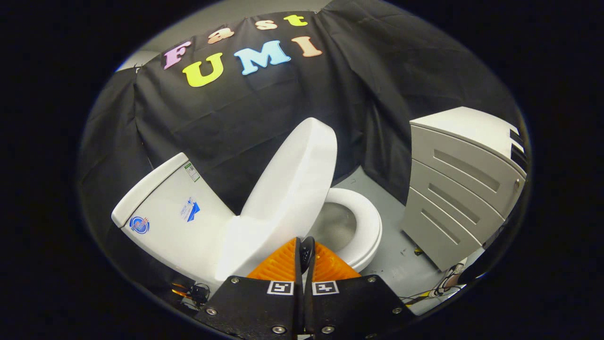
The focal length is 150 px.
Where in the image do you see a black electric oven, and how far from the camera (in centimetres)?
no black electric oven visible
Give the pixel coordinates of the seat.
365,224
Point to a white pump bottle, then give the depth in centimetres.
not in frame
